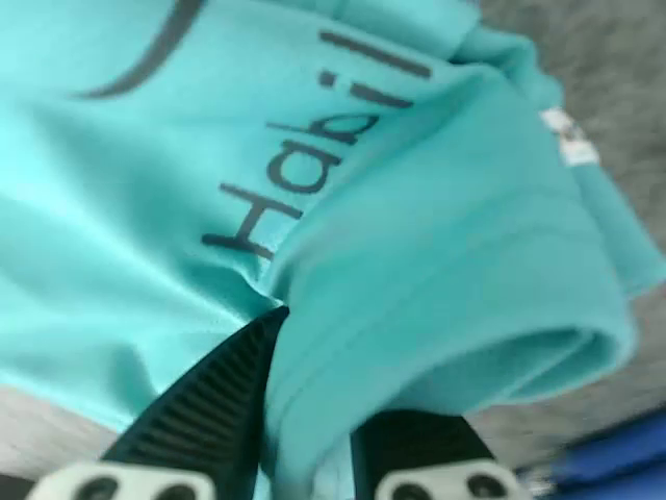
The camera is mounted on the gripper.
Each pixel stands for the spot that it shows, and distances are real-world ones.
dist the spot at (444, 456) to the spot at (626, 155): 7.3 centimetres
the spot at (626, 155) range from camera: 10.0 centimetres
range to the spot at (449, 402): 9.7 centimetres
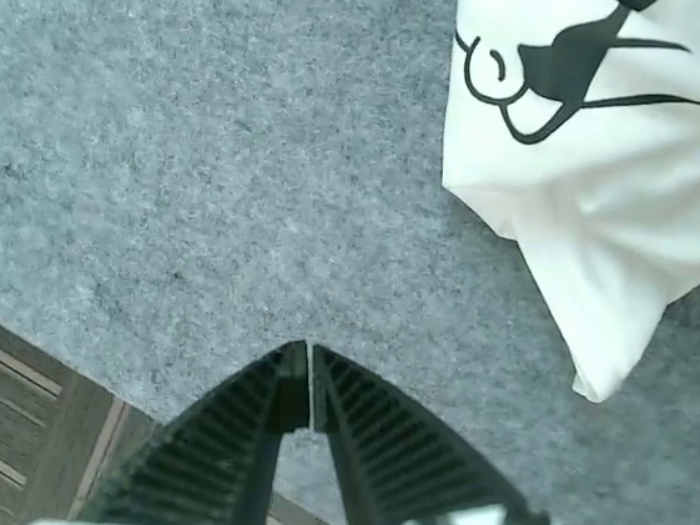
dist the white shirt at (604, 149) to the spot at (588, 105): 1.5 centimetres
the white shirt at (604, 149) range from camera: 18.7 centimetres
range to the spot at (172, 121): 27.0 centimetres
